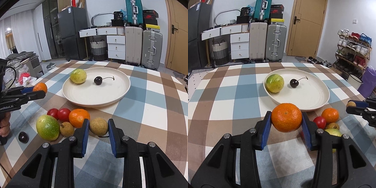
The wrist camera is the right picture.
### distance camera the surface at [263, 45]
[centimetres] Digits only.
141.2

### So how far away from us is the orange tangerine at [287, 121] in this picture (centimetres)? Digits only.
10.1

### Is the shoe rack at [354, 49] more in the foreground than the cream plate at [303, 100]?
no

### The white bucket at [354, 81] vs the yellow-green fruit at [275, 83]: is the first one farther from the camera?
yes

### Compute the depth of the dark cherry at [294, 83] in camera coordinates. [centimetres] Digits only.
26.6

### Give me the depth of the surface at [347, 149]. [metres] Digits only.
0.048

